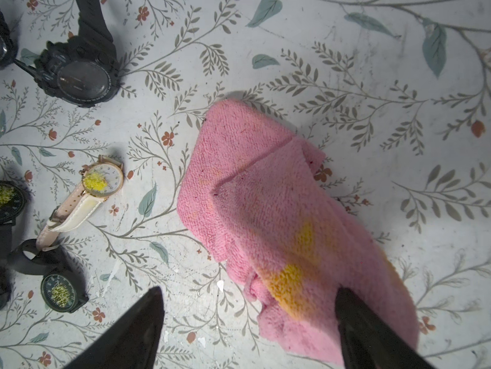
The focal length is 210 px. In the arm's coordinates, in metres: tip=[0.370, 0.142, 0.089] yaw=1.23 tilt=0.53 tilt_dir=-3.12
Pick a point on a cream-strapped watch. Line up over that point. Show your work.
Cream-strapped watch: pixel (103, 177)
Going straight down, the gripper lands at: (272, 249)
Gap right in the image ~ -0.154 m
Gap up in the image ~ 0.055 m
Image right, in the arm's axes = (cos(yaw), sin(yaw)) = (cos(1.23), sin(1.23)) = (0.334, 0.942)
Image up, in the arm's axes = (-sin(yaw), cos(yaw)) = (-0.942, 0.334)
Move = gap right * image right + gap up * image up = -0.154 * (0.334, 0.942) + 0.055 * (-0.942, 0.334) = (-0.103, -0.127) m
Target = tip + move = (0.370, 0.142) + (-0.103, -0.127) = (0.267, 0.015) m
Distance to move = sqrt((-0.103)**2 + (-0.127)**2) = 0.164 m
Lined up before moving (within 0.02 m)? 0.164 >= 0.02, so no
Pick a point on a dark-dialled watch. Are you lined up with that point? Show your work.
Dark-dialled watch: pixel (74, 72)
Going straight down, the gripper lands at: (272, 249)
Gap right in the image ~ -0.159 m
Gap up in the image ~ 0.134 m
Image right, in the arm's axes = (cos(yaw), sin(yaw)) = (cos(1.23), sin(1.23)) = (0.334, 0.942)
Image up, in the arm's axes = (-sin(yaw), cos(yaw)) = (-0.942, 0.334)
Move = gap right * image right + gap up * image up = -0.159 * (0.334, 0.942) + 0.134 * (-0.942, 0.334) = (-0.179, -0.105) m
Target = tip + move = (0.370, 0.142) + (-0.179, -0.105) = (0.191, 0.037) m
Distance to move = sqrt((-0.179)**2 + (-0.105)**2) = 0.208 m
Lined up (within 0.02 m)? 0.208 >= 0.02, so no
